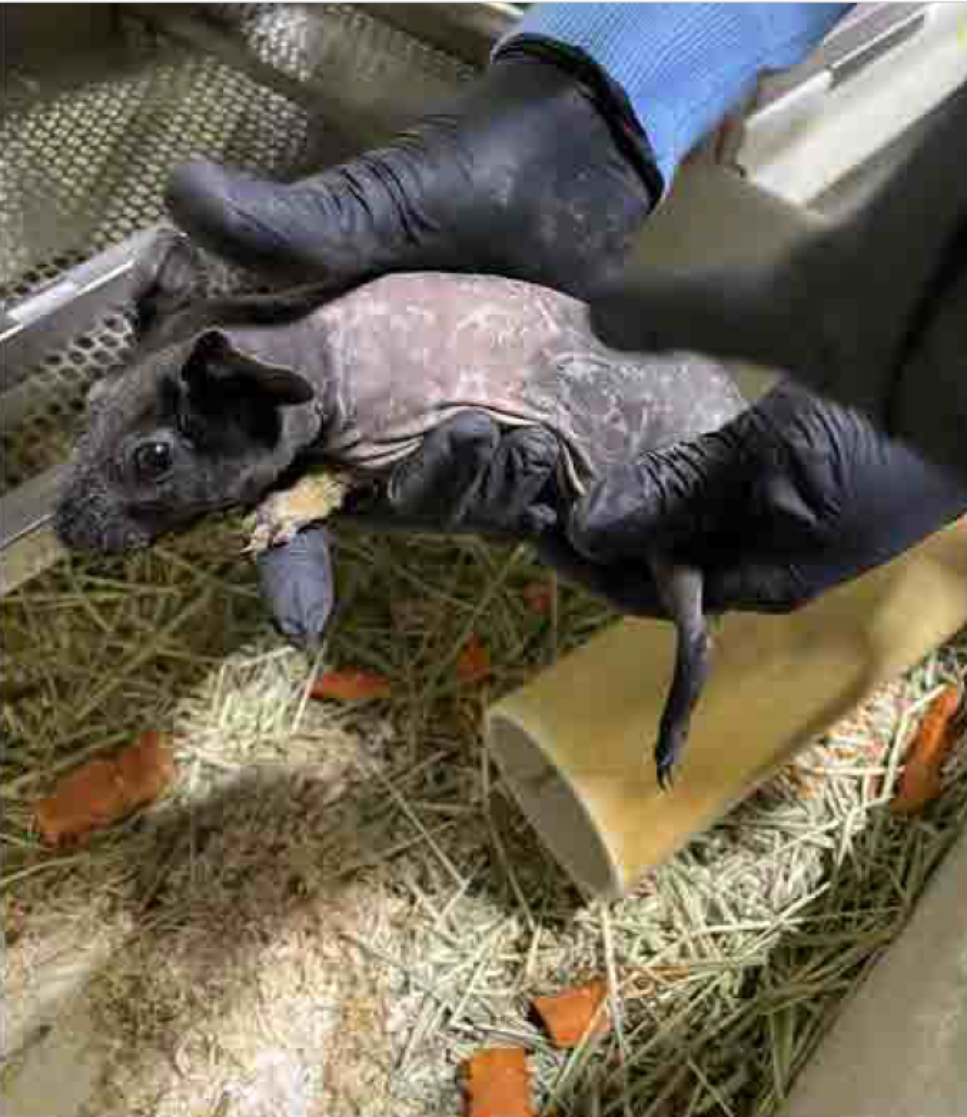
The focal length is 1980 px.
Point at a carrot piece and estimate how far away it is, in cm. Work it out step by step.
Pixel: (106, 790)
Edges: (39, 828), (170, 751)
Span in the image = √((170 − 39)² + (828 − 751)²) = 152 px
Real span ≈ 5.2 cm
Distance from the camera = focal length × real span / span in the image = 1980 × 5.2 / 152 = 67.7 cm
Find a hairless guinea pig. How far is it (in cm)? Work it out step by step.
Pixel: (369, 408)
Edges: (95, 385), (735, 414)
Span in the image = √((735 − 95)² + (414 − 385)²) = 641 px
Real span ≈ 16.5 cm
Distance from the camera = focal length × real span / span in the image = 1980 × 16.5 / 641 = 51.0 cm
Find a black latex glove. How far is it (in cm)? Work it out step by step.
Pixel: (454, 189)
Edges: (188, 232), (647, 155)
Span in the image = √((647 − 188)² + (232 − 155)²) = 465 px
Real span ≈ 12.5 cm
Distance from the camera = focal length × real span / span in the image = 1980 × 12.5 / 465 = 53.2 cm
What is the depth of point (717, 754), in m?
0.639
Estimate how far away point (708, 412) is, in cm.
54.5
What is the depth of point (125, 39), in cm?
76.3
